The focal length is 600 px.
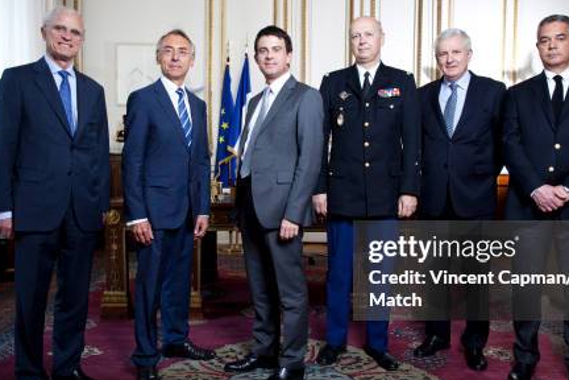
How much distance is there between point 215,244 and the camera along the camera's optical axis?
14.7 ft

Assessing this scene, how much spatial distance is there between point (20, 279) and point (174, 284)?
70 cm

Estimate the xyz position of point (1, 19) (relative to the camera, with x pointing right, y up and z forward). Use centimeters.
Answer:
(-228, 138, 485)

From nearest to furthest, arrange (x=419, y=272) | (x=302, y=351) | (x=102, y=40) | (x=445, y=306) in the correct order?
(x=302, y=351)
(x=445, y=306)
(x=419, y=272)
(x=102, y=40)

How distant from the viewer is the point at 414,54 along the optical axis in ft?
19.4

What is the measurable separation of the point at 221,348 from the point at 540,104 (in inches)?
71.6

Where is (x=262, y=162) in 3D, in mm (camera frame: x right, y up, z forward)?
(-85, 105, 2352)

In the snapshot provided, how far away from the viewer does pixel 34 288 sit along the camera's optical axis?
220 centimetres

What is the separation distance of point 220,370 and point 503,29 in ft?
15.4

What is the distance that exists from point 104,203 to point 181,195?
31cm

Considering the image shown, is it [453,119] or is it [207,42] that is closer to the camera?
[453,119]

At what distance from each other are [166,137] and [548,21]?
1.57m

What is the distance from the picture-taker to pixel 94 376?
2.56 m

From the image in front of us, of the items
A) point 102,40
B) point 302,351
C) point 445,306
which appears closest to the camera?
point 302,351

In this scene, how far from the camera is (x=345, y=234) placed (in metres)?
2.68

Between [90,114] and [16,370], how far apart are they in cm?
98

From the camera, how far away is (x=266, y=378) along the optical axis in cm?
254

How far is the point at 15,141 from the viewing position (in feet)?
6.96

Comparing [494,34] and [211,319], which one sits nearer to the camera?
[211,319]

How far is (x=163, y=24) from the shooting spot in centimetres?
580

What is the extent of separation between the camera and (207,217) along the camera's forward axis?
2672 mm

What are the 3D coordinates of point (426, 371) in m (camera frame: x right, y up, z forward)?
(0.62, -0.79, 2.67)
